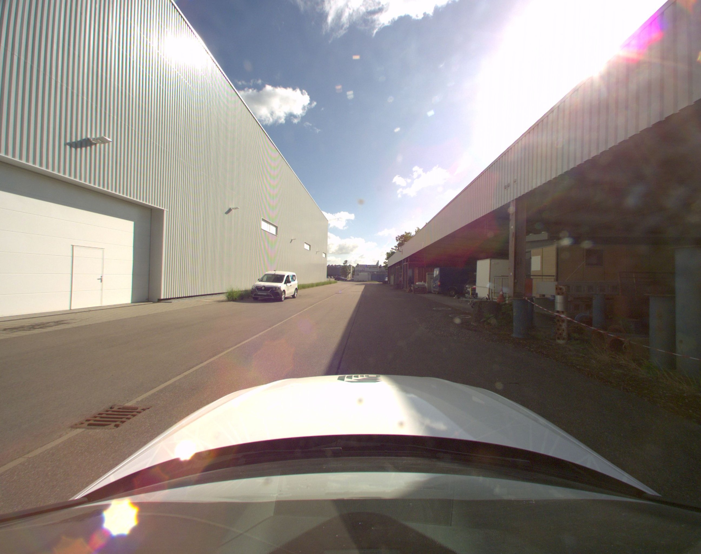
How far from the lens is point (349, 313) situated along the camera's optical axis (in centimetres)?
1130

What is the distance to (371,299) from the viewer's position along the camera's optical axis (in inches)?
694

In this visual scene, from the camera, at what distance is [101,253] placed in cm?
1031

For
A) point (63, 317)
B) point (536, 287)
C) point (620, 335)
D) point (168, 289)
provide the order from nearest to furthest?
point (620, 335), point (536, 287), point (63, 317), point (168, 289)

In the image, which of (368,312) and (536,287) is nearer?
(536,287)

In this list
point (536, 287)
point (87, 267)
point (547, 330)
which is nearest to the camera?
point (547, 330)

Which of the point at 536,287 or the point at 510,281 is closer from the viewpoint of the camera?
the point at 536,287

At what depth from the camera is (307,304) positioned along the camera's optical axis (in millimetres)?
14796

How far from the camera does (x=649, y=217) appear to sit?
13353 mm

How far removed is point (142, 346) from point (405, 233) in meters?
68.7

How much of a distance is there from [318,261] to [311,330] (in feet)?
146

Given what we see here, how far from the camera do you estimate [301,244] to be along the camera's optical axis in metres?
38.3

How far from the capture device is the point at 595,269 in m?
8.94

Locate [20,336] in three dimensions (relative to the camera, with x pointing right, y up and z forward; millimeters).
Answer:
(-7392, -1321, 5796)

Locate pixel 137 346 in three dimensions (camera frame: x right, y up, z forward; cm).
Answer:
(-465, -150, 559)

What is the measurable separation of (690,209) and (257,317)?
19.4 m

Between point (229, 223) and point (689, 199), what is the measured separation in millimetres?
23749

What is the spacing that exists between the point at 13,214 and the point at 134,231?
3.96m

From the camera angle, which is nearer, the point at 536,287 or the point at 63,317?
the point at 536,287

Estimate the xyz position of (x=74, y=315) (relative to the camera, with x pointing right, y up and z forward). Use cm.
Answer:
(-900, -126, 842)

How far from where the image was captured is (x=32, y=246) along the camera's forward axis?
26.9ft

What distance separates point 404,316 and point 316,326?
359cm

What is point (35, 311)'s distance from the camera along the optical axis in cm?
833
